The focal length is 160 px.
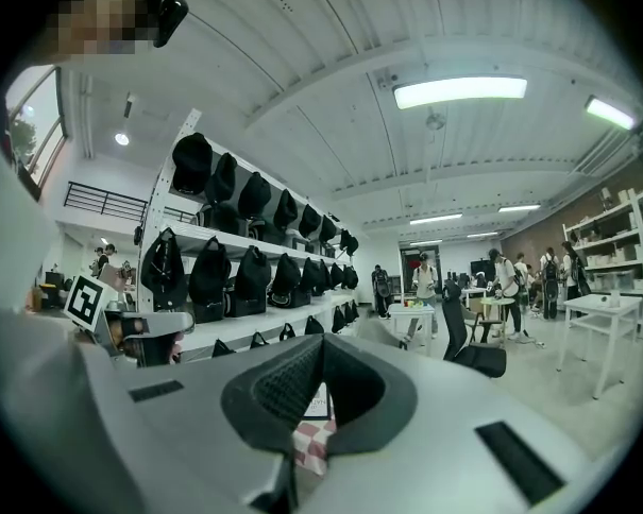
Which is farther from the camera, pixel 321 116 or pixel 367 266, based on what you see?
pixel 367 266

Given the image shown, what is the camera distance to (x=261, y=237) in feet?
3.324

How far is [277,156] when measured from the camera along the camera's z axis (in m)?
1.915

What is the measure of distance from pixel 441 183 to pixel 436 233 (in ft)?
8.603

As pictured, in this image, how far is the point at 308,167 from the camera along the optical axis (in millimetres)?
2194

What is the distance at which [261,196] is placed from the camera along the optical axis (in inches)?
28.50

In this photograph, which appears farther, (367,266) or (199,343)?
(367,266)

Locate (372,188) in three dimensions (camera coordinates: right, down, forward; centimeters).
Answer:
(86.7, -116.8, 252.9)

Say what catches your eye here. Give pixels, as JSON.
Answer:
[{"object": "cloth", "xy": [315, 443]}]

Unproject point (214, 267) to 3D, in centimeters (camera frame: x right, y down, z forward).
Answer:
(-40.4, 3.8, 53.8)

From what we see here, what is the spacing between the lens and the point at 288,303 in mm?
1193

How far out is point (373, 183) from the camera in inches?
99.17

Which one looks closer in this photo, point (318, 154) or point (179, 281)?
point (179, 281)

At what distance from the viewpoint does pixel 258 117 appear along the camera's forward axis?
115.5 centimetres

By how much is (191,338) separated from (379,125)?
7.606 ft

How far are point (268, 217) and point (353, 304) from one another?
1.379 m

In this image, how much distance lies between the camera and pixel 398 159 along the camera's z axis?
1.960m

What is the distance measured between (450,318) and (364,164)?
87.00 inches
